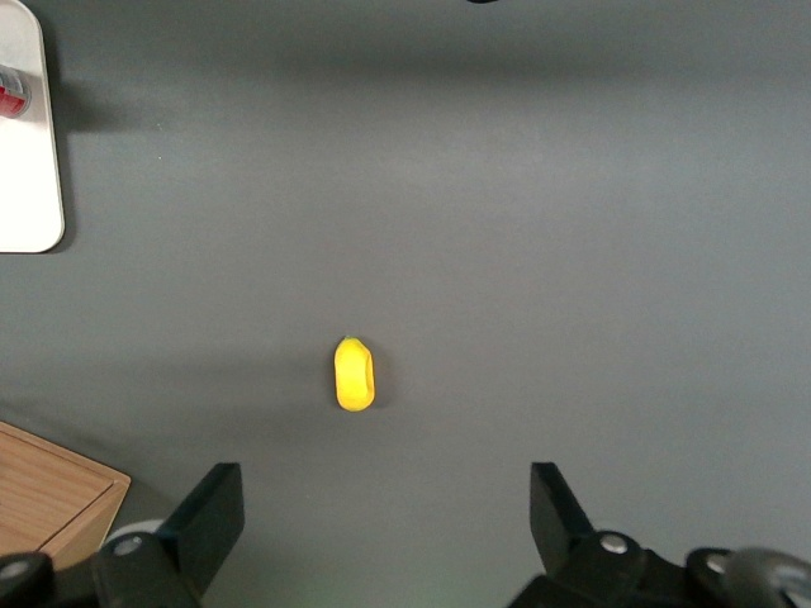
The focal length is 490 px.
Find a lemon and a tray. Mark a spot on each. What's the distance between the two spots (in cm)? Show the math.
Lemon: pixel (352, 374), depth ≈ 55.0 cm
Tray: pixel (28, 176), depth ≈ 54.1 cm
Gap in the image plane ≈ 42.6 cm
Depth gap = 55.0 - 54.1 = 0.9 cm
Straight-line distance = sqrt(gap in the image plane^2 + depth gap^2) = sqrt(42.6^2 + 0.9^2) = 42.6 cm
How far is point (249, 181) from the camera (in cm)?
55.5
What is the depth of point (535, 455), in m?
0.63
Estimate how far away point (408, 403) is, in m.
0.61
